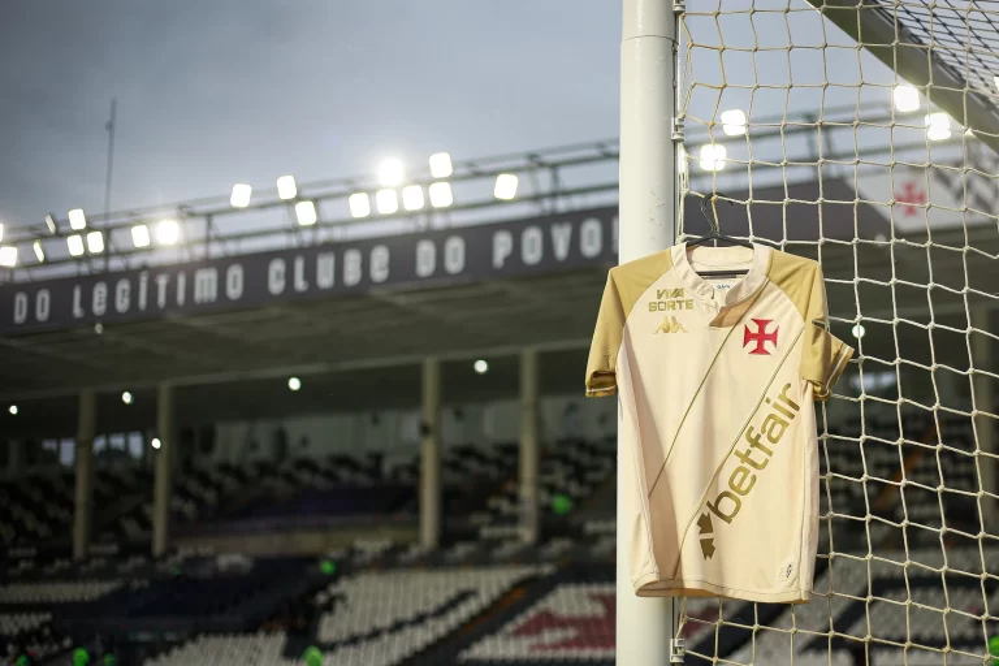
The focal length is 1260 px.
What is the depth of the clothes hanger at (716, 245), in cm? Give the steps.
Edges: (714, 192), (714, 280)
Actual size ~ 22.3 cm
Size in the image = 280 - 192 = 88 px
Distance = focal length * actual size / size in the image = 1260 * 22.3 / 88 = 319.3 cm
